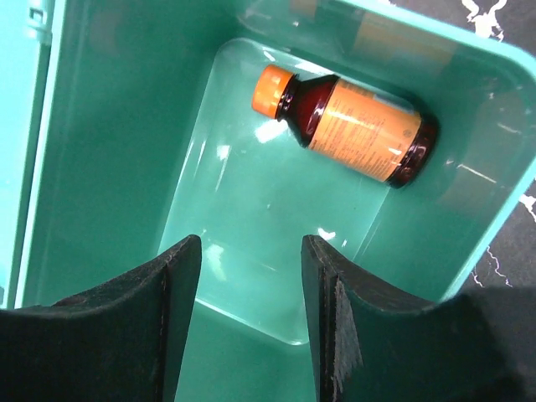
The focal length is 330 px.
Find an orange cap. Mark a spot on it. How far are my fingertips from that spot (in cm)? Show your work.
Where the fingertips would meet: pixel (250, 241), depth ≈ 14.9 cm
Orange cap: pixel (274, 79), depth ≈ 18.1 cm
Forward = object depth − fingertip depth = 18.1 − 14.9 = 3.2 cm
Right of the fingertips ≈ 1.1 cm
Down from the fingertips ≈ -8.6 cm
Total distance = √(forward² + right² + down²) = √(3.2² + 1.1² + (-8.6)²) = 9.2 cm
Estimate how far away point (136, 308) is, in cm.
7.2
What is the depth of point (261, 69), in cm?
21.7
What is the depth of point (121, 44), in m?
0.142
